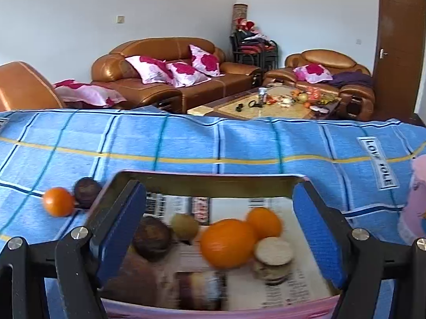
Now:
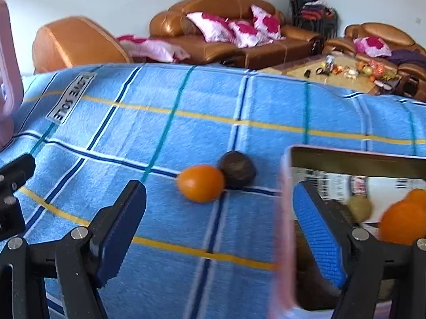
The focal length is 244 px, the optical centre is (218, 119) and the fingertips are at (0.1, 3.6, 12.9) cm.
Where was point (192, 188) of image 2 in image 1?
[50, 205]
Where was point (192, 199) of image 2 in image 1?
[51, 214]
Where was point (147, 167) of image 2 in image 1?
[30, 190]
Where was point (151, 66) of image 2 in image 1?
[49, 111]
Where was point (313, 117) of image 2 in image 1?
[165, 147]
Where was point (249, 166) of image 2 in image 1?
[96, 189]
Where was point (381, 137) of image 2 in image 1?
[237, 159]
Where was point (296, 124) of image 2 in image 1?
[147, 153]
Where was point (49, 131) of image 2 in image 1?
out of view
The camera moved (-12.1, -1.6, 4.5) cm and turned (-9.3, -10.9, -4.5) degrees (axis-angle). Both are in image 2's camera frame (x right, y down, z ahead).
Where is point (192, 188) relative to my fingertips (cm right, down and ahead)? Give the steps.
Match in image 1: (50, 205)
Lens distortion: too large to triangulate
Estimated depth ≈ 19.8 cm
Right of the camera ≈ -2.2 cm
Down from the camera ≈ 5.8 cm
From the fingertips = (right, down, depth) - fingertips = (-2.2, 5.8, 19.8) - (0.1, 3.6, 12.9) = (-2.3, 2.2, 6.9) cm
Is that point where the fingertips would close? no
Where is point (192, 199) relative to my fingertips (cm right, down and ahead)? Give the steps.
Match in image 1: (51, 214)
Lens distortion: too large to triangulate
Estimated depth ≈ 20.1 cm
Right of the camera ≈ -2.2 cm
Down from the camera ≈ 6.9 cm
From the fingertips = (right, down, depth) - fingertips = (-2.2, 6.9, 20.1) - (0.1, 3.6, 12.9) = (-2.3, 3.3, 7.2) cm
Is that point where the fingertips would close? no
